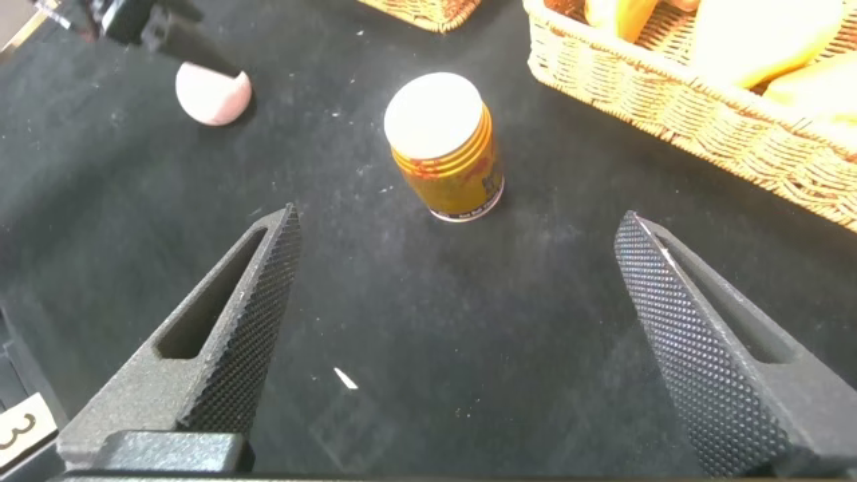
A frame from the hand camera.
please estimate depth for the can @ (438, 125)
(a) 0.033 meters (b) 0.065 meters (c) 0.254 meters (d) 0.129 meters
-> (c) 0.254 meters
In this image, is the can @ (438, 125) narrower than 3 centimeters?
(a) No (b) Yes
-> (a) No
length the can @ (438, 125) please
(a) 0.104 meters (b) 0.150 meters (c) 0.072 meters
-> (a) 0.104 meters
